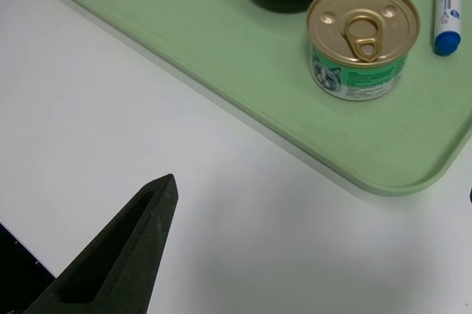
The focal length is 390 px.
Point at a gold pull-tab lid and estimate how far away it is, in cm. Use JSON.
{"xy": [364, 45], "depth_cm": 21.8}
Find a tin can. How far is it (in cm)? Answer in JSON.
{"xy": [364, 20], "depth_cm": 22.7}
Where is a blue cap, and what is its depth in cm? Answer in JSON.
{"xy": [448, 38], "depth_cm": 24.5}
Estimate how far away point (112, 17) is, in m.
0.28
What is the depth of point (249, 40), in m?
0.27
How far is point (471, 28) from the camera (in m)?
0.27
